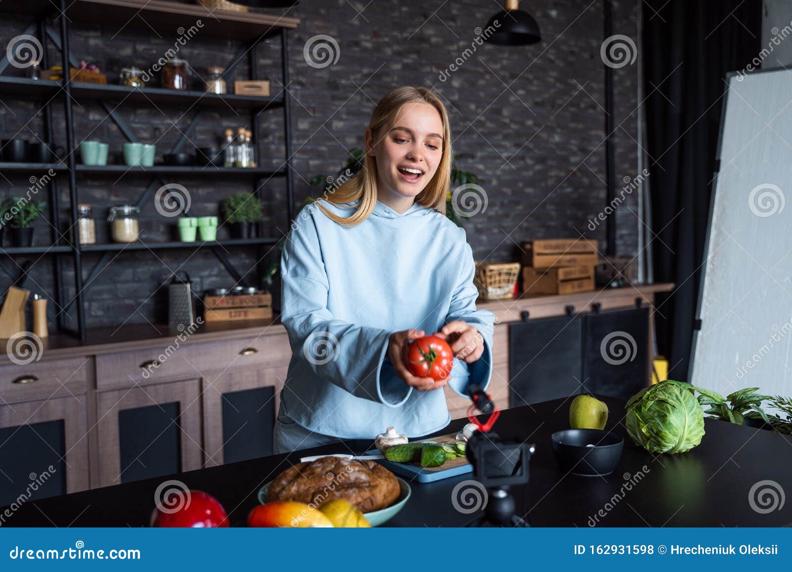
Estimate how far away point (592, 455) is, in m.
1.388
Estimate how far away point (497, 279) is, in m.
4.129
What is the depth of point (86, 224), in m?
3.371
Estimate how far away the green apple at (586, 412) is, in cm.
164.3
